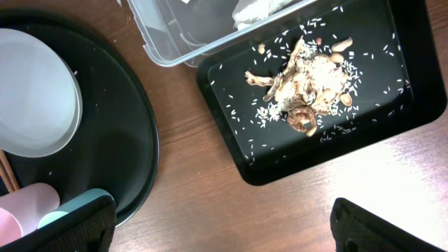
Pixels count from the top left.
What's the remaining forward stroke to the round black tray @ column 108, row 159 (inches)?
Looks like 9.4 inches.

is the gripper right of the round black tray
Yep.

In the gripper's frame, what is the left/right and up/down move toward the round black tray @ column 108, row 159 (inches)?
Shift 7.3 inches left and 5.2 inches down.

